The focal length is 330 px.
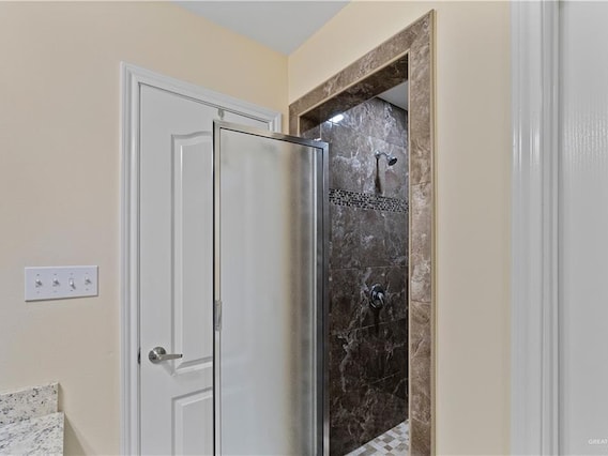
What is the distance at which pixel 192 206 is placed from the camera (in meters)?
1.58

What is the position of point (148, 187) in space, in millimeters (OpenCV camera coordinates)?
(-691, -178, 1466)

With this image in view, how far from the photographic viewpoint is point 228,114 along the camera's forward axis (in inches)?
68.1

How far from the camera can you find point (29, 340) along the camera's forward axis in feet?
3.95

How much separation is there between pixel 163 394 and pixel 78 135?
1.16 m

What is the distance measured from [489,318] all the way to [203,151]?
54.6 inches

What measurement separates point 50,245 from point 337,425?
6.22 feet

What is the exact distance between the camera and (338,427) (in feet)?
6.98

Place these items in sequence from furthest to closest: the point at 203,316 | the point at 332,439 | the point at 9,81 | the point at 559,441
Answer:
the point at 332,439
the point at 203,316
the point at 9,81
the point at 559,441

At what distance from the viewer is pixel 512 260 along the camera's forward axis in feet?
2.97

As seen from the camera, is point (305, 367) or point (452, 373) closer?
point (452, 373)

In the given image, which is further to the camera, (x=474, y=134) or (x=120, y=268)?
(x=120, y=268)

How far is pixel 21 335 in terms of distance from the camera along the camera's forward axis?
1.19 metres

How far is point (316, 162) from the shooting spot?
1560 millimetres

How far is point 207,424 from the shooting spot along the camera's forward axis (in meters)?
1.60

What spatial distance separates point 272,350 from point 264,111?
1257 millimetres

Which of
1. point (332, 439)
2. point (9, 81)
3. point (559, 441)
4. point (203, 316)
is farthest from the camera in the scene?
point (332, 439)

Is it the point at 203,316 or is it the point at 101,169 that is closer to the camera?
the point at 101,169

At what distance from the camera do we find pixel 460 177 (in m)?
1.04

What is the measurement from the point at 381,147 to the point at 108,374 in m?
2.15

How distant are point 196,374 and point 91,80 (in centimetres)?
137

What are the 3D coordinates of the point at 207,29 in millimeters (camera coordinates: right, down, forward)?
(-488, -1002, 1665)

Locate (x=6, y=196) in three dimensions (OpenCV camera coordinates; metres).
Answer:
(-1.06, -0.11, 1.18)
